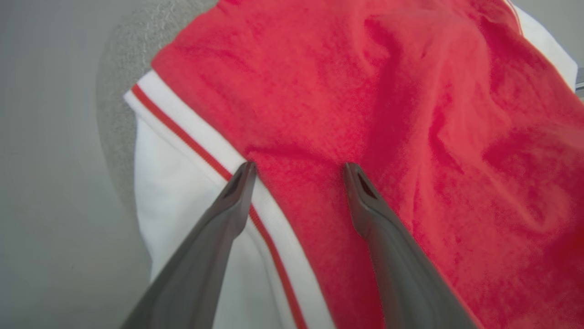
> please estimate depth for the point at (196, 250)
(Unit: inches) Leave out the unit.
2.5
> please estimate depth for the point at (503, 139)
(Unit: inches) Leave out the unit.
5.6
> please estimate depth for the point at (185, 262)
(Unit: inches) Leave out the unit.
2.4
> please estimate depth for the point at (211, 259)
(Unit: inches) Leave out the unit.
2.6
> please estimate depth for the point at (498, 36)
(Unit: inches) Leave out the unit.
6.3
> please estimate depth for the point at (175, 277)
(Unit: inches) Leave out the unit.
2.2
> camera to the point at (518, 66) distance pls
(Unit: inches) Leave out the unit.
6.1
